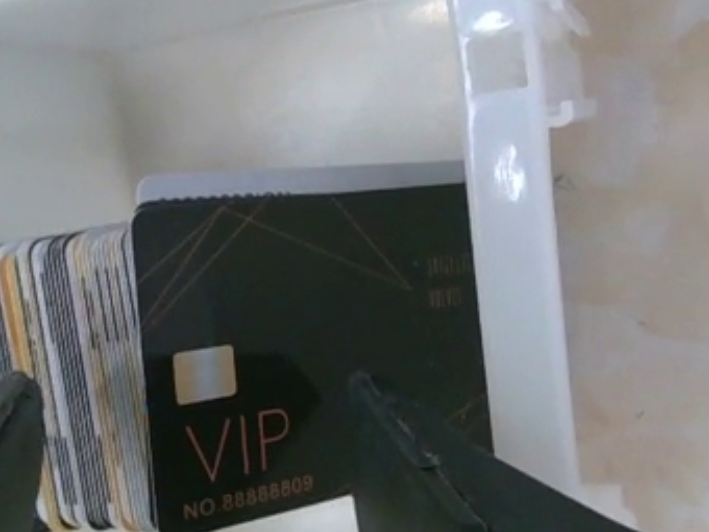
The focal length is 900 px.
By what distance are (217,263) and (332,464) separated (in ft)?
0.132

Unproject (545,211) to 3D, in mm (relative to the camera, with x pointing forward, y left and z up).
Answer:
(127, -25, 7)

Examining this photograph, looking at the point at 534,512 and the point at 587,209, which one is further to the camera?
the point at 587,209

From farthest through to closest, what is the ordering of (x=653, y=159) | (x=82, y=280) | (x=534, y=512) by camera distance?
(x=653, y=159), (x=82, y=280), (x=534, y=512)

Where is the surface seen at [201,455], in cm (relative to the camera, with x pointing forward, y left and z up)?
(14.2, 2.5, -3.0)

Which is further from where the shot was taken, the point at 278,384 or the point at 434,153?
the point at 434,153

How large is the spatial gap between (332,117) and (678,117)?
7.1cm

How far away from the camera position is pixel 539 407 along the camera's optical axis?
13.3 centimetres

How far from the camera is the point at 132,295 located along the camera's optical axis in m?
0.142

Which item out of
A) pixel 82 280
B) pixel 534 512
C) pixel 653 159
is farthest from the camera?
pixel 653 159

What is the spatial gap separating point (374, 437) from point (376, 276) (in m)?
0.036

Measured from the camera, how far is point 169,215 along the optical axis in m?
0.139

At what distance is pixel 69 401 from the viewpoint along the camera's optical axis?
0.495 feet

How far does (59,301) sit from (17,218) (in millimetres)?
41

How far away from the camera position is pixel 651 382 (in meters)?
0.195

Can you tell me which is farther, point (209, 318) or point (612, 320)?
point (612, 320)

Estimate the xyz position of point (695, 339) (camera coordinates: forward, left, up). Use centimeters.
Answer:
(19.1, -6.7, -1.5)

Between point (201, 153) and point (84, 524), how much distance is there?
0.319 ft

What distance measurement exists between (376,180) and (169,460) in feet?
0.193

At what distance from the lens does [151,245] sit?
13.8 cm

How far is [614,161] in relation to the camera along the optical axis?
0.625 feet

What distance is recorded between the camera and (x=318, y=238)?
0.150m

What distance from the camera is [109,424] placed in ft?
0.490
